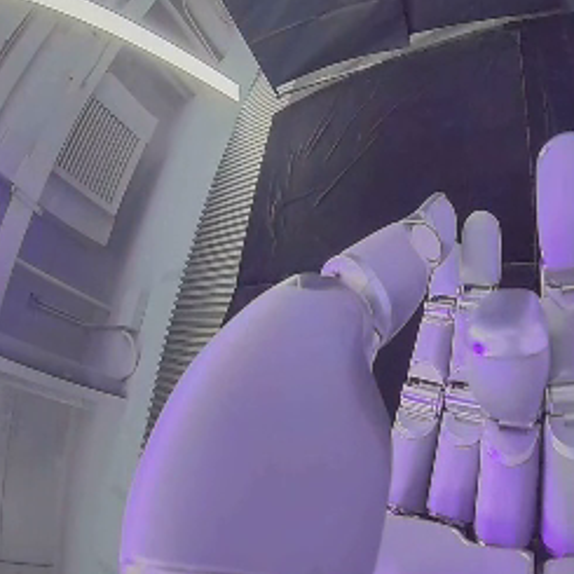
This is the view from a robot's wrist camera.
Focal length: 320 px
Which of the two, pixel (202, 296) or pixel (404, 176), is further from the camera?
Pixel (202, 296)
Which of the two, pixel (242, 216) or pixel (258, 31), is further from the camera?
Pixel (242, 216)
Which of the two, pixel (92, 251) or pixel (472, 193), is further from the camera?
Pixel (92, 251)
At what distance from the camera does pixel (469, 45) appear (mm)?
858 millimetres
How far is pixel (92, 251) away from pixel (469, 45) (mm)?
1966 millimetres
